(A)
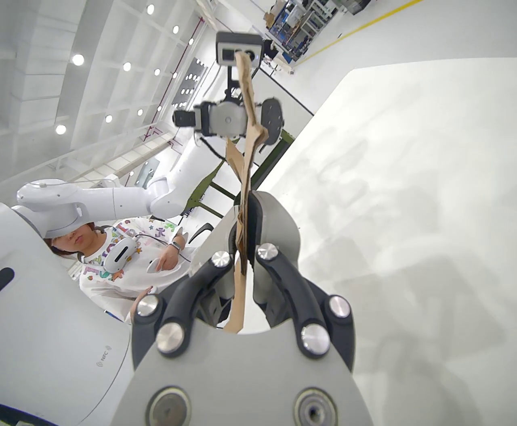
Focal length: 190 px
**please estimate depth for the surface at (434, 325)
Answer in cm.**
13.9 centimeters.

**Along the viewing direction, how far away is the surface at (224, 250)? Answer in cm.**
9.3 centimeters.

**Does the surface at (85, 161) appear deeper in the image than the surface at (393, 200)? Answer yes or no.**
Yes.

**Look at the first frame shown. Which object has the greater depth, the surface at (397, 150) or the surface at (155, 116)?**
The surface at (155, 116).

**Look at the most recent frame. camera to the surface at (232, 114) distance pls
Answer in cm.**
28.6 centimeters.

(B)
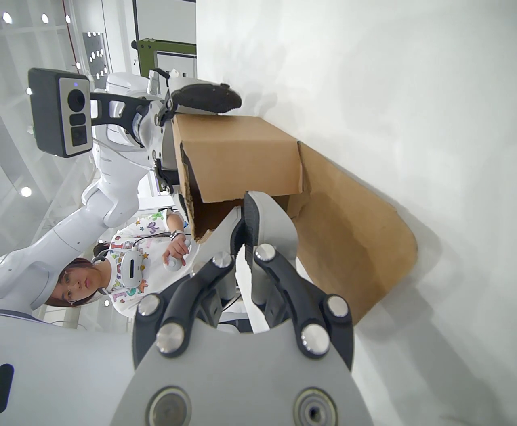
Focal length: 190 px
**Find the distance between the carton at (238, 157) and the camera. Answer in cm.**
12.4 centimeters.

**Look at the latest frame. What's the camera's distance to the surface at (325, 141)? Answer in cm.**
11.2 centimeters.

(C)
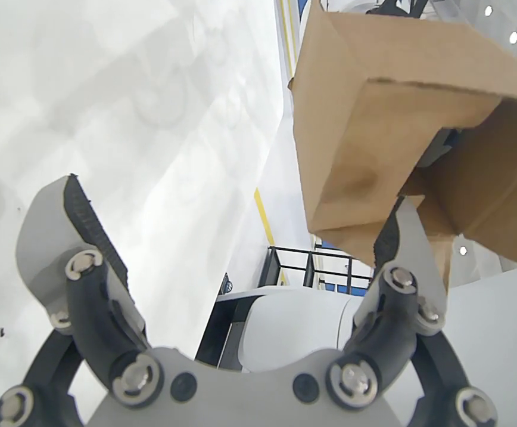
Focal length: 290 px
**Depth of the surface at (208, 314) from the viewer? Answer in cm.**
39.1 centimeters.

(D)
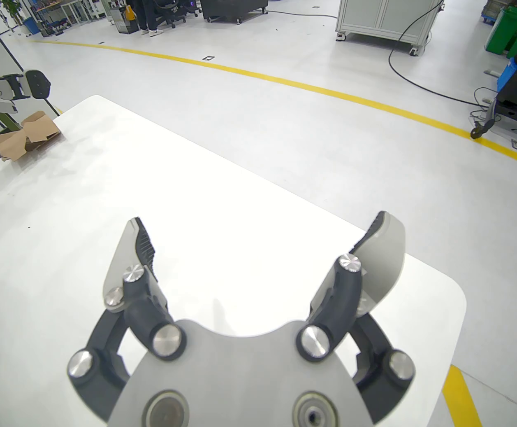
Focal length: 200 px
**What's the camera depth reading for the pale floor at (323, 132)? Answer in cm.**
132.2 centimeters.

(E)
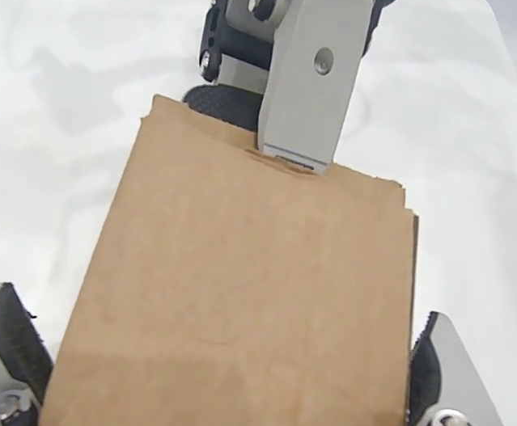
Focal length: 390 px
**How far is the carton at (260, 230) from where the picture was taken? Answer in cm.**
10.2 centimeters.

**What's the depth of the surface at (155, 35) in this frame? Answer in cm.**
27.7 centimeters.

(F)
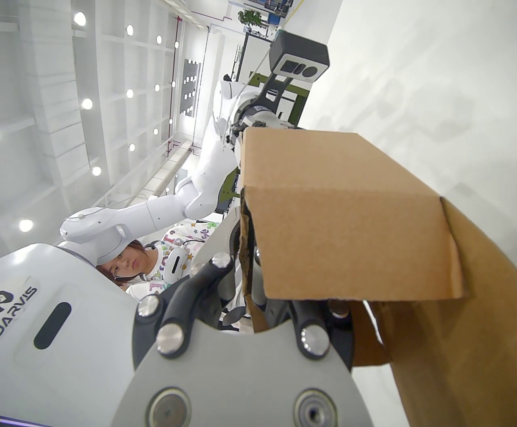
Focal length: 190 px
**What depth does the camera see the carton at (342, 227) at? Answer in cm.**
6.9 centimeters.

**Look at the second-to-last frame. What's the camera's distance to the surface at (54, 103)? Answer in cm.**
21.6 centimeters.

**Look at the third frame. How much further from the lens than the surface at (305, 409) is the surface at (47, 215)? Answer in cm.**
2.6 centimeters.

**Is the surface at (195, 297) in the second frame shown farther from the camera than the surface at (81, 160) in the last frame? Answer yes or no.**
No.

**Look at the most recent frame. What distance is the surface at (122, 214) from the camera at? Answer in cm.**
46.6 centimeters.

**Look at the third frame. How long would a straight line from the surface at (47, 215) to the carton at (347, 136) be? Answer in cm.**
10.1 centimeters.

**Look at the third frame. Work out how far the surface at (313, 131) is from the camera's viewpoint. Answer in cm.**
13.8 centimeters.

